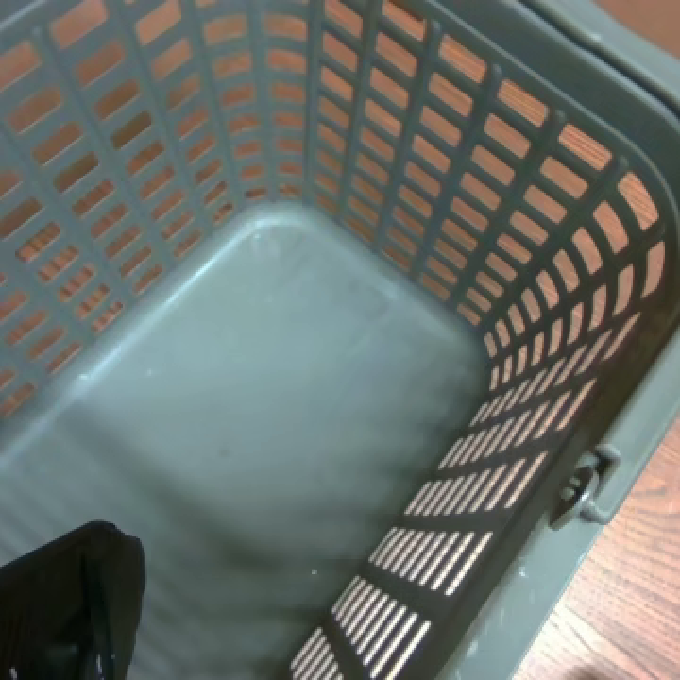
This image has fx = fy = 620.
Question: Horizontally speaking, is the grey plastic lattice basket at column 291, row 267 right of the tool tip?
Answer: nope

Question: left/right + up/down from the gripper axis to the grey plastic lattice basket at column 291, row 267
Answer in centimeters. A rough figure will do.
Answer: Left 10 cm; down 8 cm.

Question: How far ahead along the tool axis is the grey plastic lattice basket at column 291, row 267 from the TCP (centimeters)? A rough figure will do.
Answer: About 38 cm.

